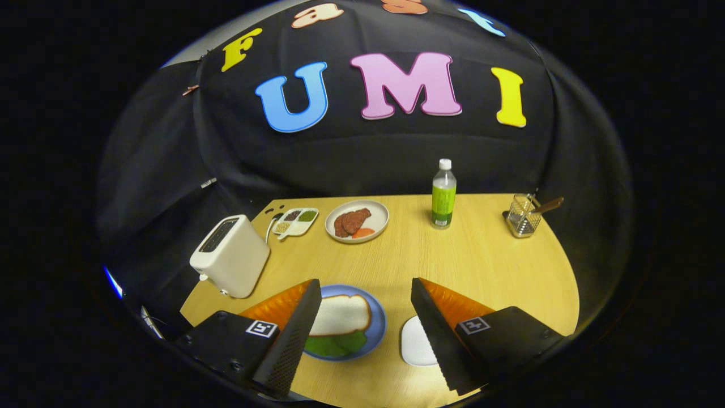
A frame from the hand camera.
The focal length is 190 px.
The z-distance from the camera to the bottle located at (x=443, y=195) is 17 in.
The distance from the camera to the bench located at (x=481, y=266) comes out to 15 in.
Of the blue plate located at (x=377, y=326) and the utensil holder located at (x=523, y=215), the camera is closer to the blue plate.
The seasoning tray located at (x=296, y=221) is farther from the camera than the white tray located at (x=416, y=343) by 15 in.
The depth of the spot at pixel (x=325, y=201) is 29 in.
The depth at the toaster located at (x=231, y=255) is 13 in.
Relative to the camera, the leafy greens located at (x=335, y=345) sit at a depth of 10 in.
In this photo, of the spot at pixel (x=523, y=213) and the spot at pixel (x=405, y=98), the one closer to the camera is the spot at pixel (x=523, y=213).
